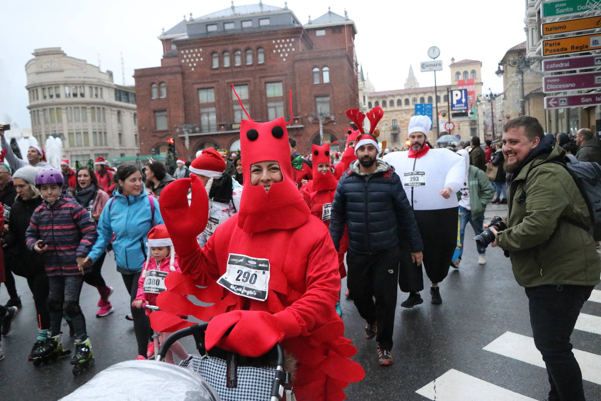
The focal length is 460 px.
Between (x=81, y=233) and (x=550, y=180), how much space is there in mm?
4471

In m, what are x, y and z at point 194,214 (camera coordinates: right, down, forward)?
(-0.57, 0.07, 2.46)

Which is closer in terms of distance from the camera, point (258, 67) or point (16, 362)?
point (16, 362)

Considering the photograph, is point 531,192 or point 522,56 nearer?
point 531,192

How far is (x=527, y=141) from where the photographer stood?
312cm

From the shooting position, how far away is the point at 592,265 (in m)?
2.93

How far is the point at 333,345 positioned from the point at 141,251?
284cm

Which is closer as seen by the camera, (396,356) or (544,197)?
(544,197)

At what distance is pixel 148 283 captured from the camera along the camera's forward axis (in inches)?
167

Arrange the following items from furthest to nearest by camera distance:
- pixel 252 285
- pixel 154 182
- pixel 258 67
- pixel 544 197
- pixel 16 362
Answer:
pixel 258 67
pixel 154 182
pixel 16 362
pixel 544 197
pixel 252 285

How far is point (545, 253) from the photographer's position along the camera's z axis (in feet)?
9.83

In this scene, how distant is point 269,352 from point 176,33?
230 feet

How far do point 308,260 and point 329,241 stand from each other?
0.17 metres

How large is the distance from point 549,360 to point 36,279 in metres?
5.15

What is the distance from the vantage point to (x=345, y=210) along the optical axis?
4.71 m

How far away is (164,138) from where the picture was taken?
53.0m

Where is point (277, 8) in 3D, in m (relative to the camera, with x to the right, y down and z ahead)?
(-2.76, -23.50, 55.75)

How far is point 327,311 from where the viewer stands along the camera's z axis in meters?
2.34

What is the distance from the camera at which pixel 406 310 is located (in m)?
5.80

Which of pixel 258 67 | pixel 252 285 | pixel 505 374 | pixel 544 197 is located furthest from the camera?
pixel 258 67

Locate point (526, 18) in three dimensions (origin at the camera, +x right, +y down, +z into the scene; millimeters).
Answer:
(16428, -13216, 33094)

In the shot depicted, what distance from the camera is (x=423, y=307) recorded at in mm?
5902

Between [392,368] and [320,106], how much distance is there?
1868 inches
